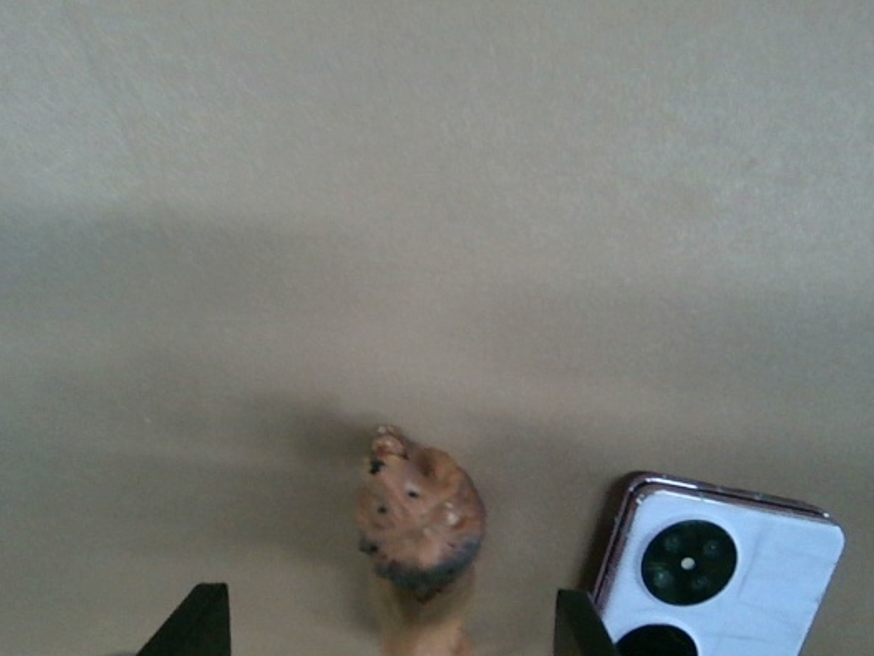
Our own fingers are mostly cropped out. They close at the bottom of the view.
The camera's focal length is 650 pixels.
| the phone at (715, 575) left/right of gripper | right |
| fingers to the phone at (715, 575) forward along the approach axis | 5 cm |
